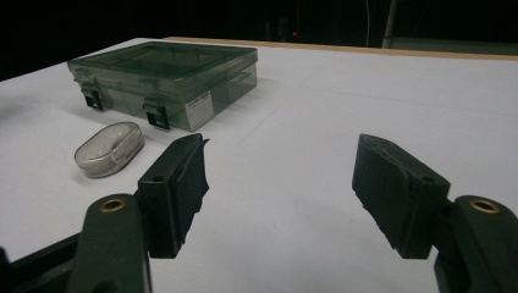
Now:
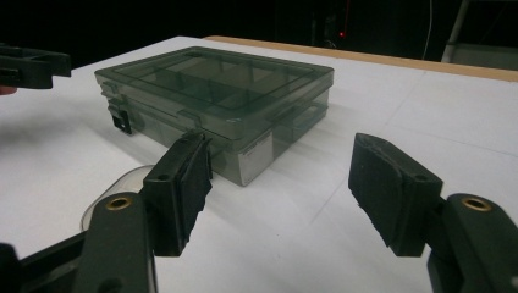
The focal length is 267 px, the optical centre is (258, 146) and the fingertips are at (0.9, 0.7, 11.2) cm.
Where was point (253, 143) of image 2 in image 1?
[196, 99]
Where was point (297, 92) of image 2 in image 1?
[226, 62]
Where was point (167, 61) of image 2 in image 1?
[130, 53]
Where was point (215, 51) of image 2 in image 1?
[168, 44]
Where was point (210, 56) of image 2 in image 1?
[164, 48]
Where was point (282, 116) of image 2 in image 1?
[218, 81]
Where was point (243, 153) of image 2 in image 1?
[188, 104]
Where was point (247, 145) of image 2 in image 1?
[191, 100]
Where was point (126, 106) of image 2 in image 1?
[97, 87]
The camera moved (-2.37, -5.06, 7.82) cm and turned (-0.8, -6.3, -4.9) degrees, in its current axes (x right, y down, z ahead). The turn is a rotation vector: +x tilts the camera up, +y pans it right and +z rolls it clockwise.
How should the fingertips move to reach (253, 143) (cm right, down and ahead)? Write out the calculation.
In image 1: (196, 99)
Lens distortion: small
Without the rotation = (196, 99) rotated by (0.8, 6.3, 4.9) degrees = (230, 92)
Disparity in y = 92 - 143 = -51 px
Pixels from centre = 92 - 146 = -54 px
Depth = (focal length * move down - pixels from centre * move ahead) / disparity = (267 * (-5.06) - (-54) * 7.82) / (-51) = (-1351.02 - (-422.28)) / (-51) = -928.74 / (-51) = 18.2 cm
Right of the camera = (x - centre x) * depth / focal length = (253 - 258) * 18.2 / 267 = -0.3 cm
Down from the camera = (y - centre y) * depth / focal length = (143 - 146) * 18.2 / 267 = -0.2 cm
From the fingertips = (right, down, depth) - fingertips = (-0.3, -0.2, 18.2) - (0.9, 0.7, 11.2) = (-1.2, -0.9, 7.0) cm
Would closing now pinch that exact spot? no
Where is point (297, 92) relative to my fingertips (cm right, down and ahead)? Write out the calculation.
In image 1: (226, 62)
Lens distortion: small
Without the rotation = (226, 62) rotated by (0.8, 6.3, 4.9) degrees = (263, 57)
Disparity in y = 57 - 92 = -35 px
Pixels from centre = 57 - 146 = -89 px
Depth = (focal length * move down - pixels from centre * move ahead) / disparity = (267 * (-5.06) - (-89) * 7.82) / (-35) = (-1351.02 - (-695.98)) / (-35) = -655.04 / (-35) = 18.7 cm
Right of the camera = (x - centre x) * depth / focal length = (297 - 258) * 18.7 / 267 = 2.7 cm
Down from the camera = (y - centre y) * depth / focal length = (92 - 146) * 18.7 / 267 = -3.8 cm
From the fingertips = (right, down, depth) - fingertips = (2.7, -3.8, 18.7) - (0.9, 0.7, 11.2) = (1.8, -4.5, 7.5) cm
Would closing now pinch that exact spot? no
